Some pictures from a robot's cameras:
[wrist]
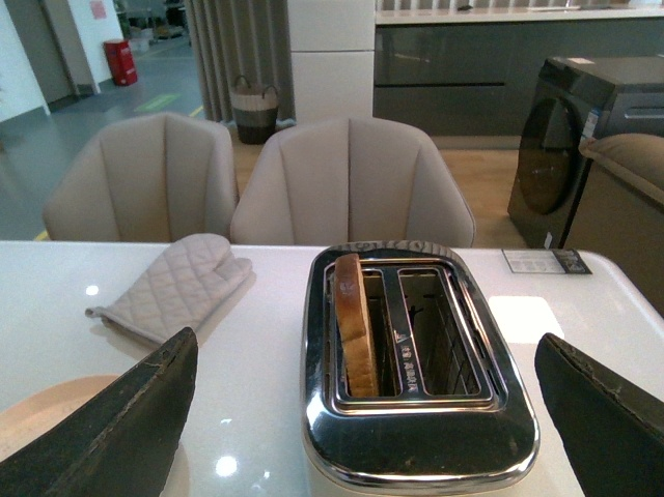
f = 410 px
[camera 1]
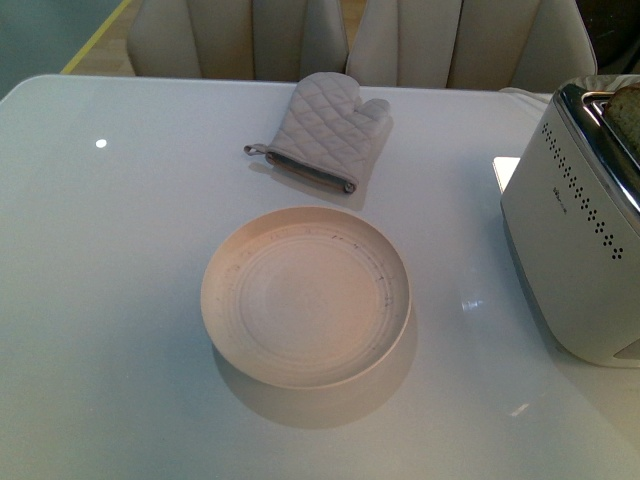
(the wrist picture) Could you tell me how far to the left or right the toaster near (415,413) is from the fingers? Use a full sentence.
Taken left-right from the claw, the toaster near (415,413) is located 0.043 m to the right.
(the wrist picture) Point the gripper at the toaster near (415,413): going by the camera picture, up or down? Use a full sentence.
To be aimed dead at the toaster near (415,413), I should move in my camera view down.
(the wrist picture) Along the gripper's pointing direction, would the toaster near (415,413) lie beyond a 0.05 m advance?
yes
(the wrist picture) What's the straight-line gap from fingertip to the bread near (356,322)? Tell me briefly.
The bread near (356,322) sits 0.184 m from the gripper's fingertips.
